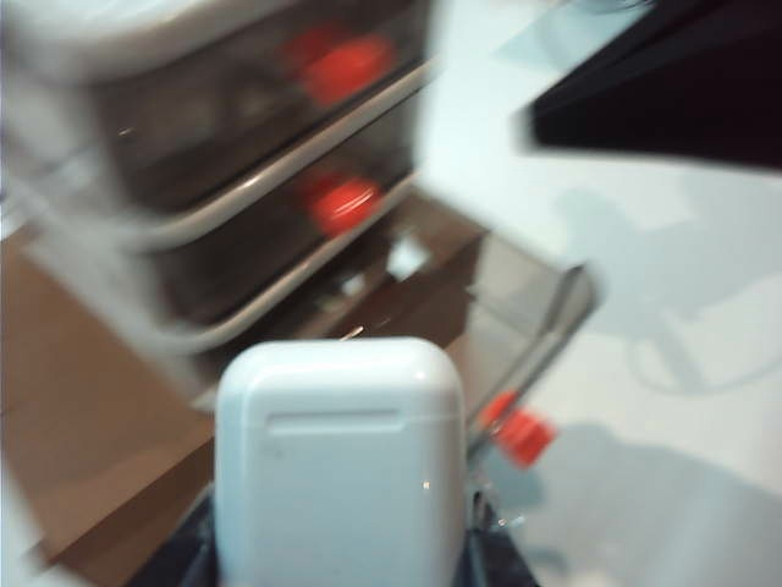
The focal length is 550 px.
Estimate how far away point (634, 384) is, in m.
0.347
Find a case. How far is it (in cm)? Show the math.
Position in the image: (340, 465)
Opposite edges: (215, 462), (466, 462)
Apparent size = 466 - 215 = 251 px
Physical size ~ 4.3 cm
Distance from the camera = focal length * physical size / apparent size = 550 * 4.3 / 251 = 9.4 cm
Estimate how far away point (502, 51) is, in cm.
59.3
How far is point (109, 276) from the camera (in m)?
0.195
